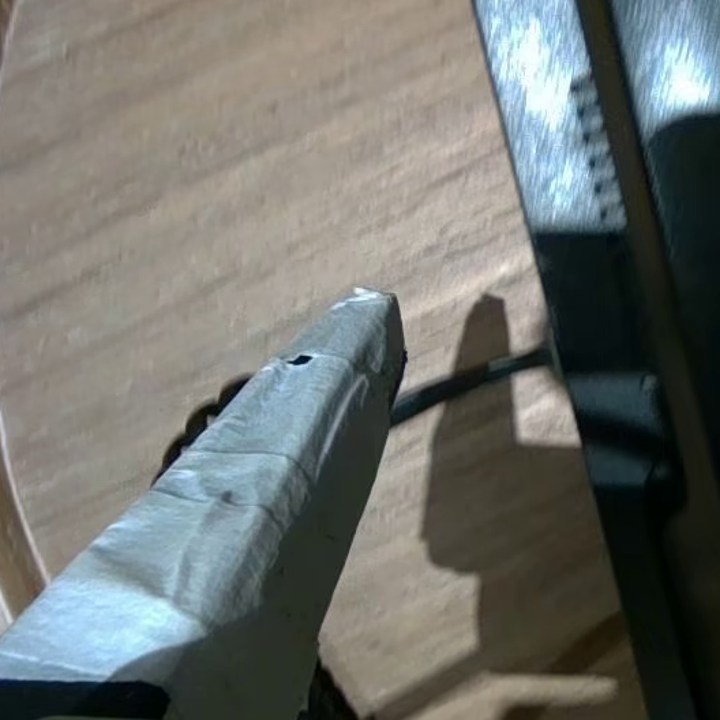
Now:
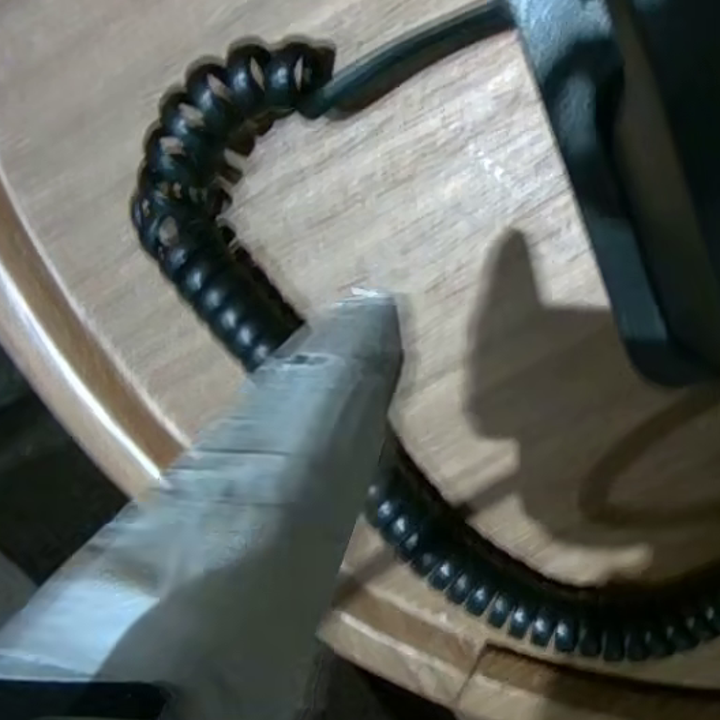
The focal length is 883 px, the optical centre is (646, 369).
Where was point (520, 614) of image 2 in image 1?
out of view
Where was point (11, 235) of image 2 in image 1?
[4, 525]
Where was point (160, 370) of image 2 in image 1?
hidden
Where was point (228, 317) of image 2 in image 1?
hidden
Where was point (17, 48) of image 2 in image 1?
[50, 342]
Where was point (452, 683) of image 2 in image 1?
out of view
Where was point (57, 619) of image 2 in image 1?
on the gripper
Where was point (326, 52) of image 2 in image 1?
hidden
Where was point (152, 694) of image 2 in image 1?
on the gripper
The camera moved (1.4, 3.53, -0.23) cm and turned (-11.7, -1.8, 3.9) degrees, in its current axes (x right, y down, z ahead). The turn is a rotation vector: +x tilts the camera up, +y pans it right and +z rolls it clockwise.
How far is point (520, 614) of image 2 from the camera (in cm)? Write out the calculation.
In image 1: out of view, so can't triangulate
Estimated depth ≈ 22.0 cm
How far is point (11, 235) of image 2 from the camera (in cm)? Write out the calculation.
In image 1: (4, 525)
Lens distortion: too large to triangulate
Estimated depth ≈ 20.6 cm
